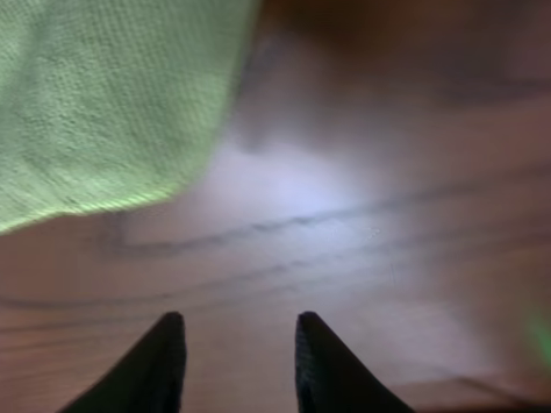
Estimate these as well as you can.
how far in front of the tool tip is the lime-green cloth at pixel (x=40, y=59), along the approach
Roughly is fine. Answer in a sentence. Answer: For the fingertips to be even with the lime-green cloth at pixel (x=40, y=59), the arm must advance 5 cm.
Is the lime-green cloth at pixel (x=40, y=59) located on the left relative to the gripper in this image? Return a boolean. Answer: true
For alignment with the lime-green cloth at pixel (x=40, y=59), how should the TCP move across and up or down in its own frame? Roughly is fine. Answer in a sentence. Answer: To center the lime-green cloth at pixel (x=40, y=59) on the tool axis, the gripper moves 6 cm to the left and 6 cm up.
